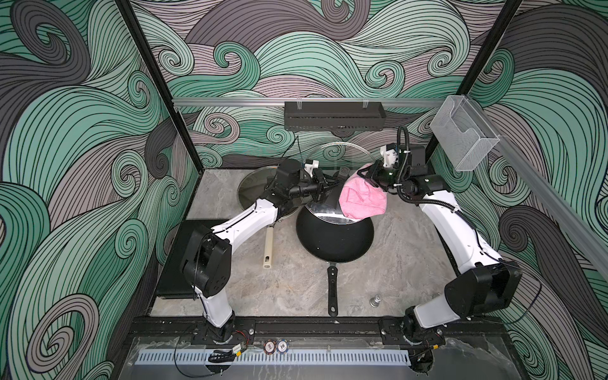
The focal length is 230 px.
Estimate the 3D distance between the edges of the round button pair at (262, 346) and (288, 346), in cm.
8.1
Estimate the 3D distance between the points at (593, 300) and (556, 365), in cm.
22.2
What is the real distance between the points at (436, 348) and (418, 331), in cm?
14.8
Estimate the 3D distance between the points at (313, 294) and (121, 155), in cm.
79.3
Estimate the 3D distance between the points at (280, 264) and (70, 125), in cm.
74.9
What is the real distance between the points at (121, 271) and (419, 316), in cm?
90.4
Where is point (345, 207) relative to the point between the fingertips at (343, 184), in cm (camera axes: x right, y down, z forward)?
1.0, 8.0, 2.0
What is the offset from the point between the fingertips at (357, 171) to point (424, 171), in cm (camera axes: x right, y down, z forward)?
12.5, 1.2, -19.3
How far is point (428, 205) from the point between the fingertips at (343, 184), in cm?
27.7
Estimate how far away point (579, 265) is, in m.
0.56
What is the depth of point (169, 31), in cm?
79.0
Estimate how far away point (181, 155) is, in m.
1.10
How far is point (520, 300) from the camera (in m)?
0.71
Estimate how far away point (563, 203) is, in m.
0.58
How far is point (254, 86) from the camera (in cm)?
94.2
